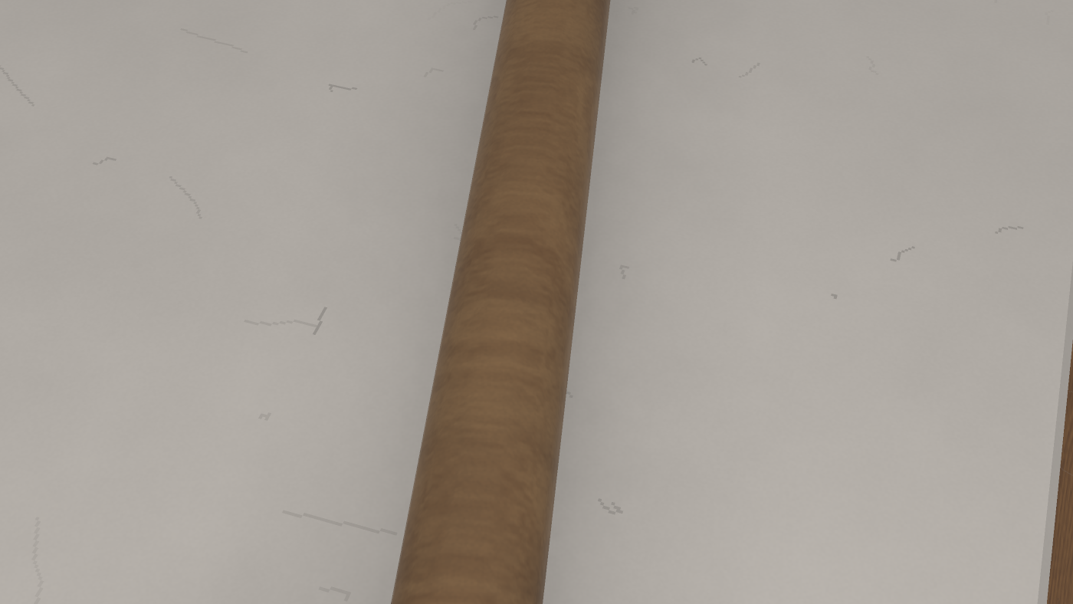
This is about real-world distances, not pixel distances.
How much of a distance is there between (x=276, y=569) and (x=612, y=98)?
14.6 centimetres

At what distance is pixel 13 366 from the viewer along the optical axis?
0.292 meters

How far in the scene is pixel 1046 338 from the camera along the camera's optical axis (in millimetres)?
299

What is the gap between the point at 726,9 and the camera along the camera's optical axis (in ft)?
1.224

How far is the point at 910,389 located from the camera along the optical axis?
29.0 cm

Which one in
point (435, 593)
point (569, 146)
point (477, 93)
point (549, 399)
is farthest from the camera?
point (477, 93)

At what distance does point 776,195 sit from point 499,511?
12.0 centimetres

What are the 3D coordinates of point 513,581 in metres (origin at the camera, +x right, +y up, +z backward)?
(-0.004, -0.045, -0.234)

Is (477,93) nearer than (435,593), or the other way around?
(435,593)

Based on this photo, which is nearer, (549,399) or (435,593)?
(435,593)

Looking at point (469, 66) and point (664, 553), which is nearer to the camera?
point (664, 553)

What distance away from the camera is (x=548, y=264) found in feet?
0.919

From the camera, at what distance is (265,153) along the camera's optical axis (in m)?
0.335

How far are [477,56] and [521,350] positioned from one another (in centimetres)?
11.9

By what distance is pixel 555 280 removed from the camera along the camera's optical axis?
279 mm

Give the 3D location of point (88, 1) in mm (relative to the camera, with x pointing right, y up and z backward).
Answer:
(-114, 77, -373)

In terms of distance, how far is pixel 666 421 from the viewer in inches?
11.20

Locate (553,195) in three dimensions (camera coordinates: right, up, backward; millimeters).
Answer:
(3, 21, -292)

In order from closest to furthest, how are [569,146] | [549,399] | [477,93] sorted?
[549,399], [569,146], [477,93]

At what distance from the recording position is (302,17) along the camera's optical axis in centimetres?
37.0

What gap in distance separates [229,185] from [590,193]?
81 mm

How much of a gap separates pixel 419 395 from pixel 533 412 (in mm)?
39

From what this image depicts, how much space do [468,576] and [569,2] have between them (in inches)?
5.98
